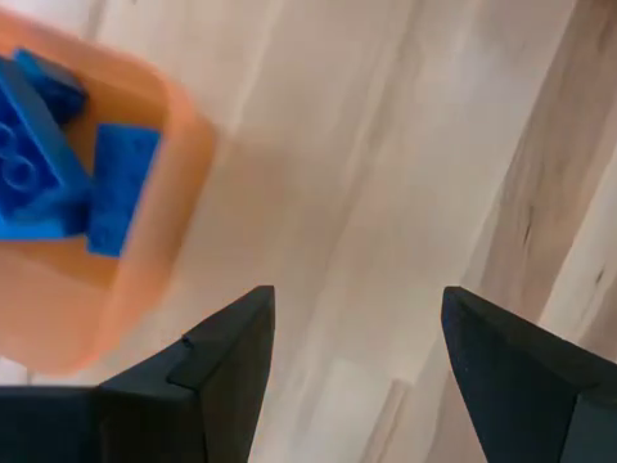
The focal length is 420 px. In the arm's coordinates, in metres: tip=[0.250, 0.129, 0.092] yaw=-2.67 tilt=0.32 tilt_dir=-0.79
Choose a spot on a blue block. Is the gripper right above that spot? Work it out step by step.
Blue block: at (61, 90)
Going straight down, the gripper lands at: (369, 262)
Error right in the picture: about -0.149 m
Error up in the picture: about 0.085 m
Picture right, in the arm's axes = (cos(yaw), sin(yaw)) = (cos(-2.67), sin(-2.67)) = (-0.891, -0.454)
Picture up, in the arm's axes = (-sin(yaw), cos(yaw)) = (0.454, -0.891)
Move = error right * picture right + error up * picture up = -0.149 * (-0.891, -0.454) + 0.085 * (0.454, -0.891) = (0.171, -0.008) m
Target = tip + move = (0.250, 0.129) + (0.171, -0.008) = (0.421, 0.121) m
Distance to move = sqrt(0.171^2 + (-0.008)^2) = 0.171 m
Lined up (within 0.02 m)? 0.171 >= 0.02, so no
